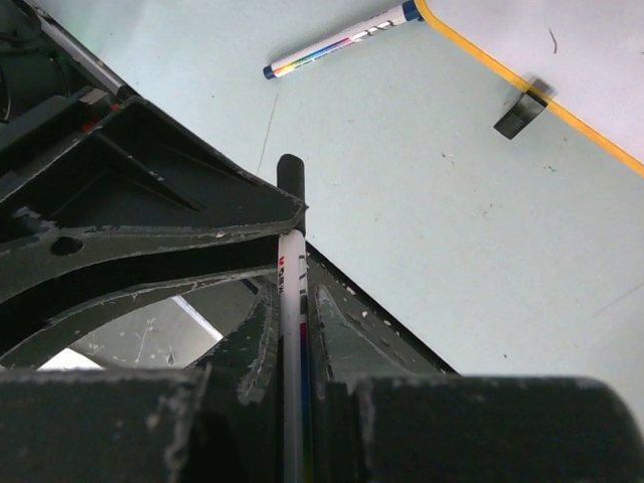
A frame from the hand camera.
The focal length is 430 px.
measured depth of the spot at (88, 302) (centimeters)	15.4
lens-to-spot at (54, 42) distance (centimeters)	34.8
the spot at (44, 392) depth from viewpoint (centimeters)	3.3
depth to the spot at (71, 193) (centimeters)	14.2
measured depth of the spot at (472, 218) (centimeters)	29.3
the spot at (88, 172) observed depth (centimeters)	14.6
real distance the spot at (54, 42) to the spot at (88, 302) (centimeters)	30.3
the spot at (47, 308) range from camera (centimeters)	14.9
